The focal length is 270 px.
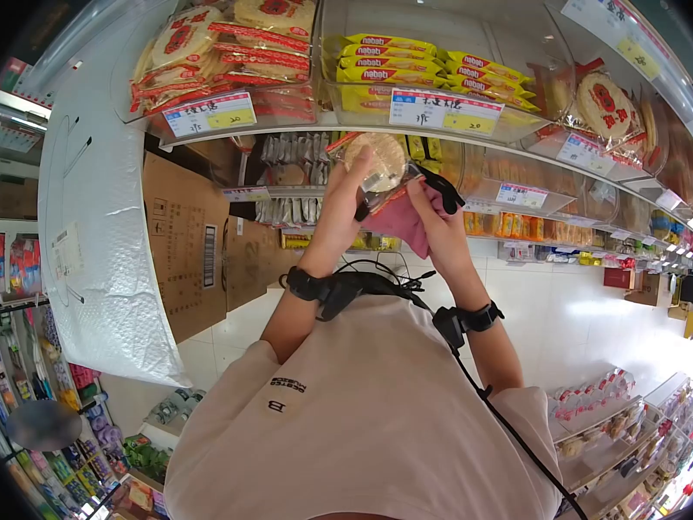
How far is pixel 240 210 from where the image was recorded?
0.668m

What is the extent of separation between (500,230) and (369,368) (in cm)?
70.7

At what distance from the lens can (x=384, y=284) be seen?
590 millimetres

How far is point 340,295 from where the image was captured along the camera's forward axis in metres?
0.353

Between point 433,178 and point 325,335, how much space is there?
26.9cm

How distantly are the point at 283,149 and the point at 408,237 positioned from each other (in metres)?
0.535

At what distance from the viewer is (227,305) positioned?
0.616m

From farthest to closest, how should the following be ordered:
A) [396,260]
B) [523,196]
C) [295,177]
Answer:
[396,260]
[295,177]
[523,196]

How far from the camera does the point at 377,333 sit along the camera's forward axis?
40.0 cm

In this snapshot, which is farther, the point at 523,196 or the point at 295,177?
the point at 295,177

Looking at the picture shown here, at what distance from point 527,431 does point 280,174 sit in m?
0.777

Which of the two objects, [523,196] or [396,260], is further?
[396,260]

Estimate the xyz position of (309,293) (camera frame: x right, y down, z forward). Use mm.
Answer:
(-50, 45, 349)

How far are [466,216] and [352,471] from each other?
2.694 feet

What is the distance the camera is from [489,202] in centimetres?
48.2

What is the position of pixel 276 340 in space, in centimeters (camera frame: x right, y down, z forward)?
(-10.3, 11.6, 36.7)

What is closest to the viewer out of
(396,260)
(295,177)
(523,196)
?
(523,196)

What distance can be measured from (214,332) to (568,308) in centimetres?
256.6

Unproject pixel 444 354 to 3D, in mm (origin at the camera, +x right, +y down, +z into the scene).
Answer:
(143, 138, 353)

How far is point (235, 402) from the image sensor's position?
0.762 feet

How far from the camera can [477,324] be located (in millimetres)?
344

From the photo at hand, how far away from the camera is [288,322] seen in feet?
1.188
